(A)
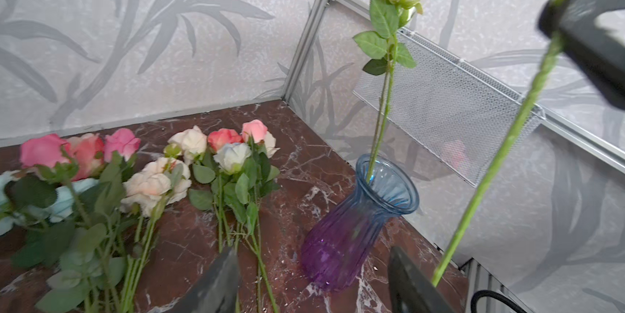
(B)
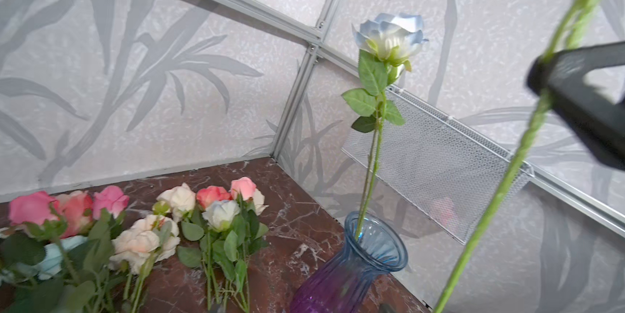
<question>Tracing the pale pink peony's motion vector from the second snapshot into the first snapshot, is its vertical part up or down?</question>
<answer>Up</answer>
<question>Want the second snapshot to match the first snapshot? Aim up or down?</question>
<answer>Down</answer>
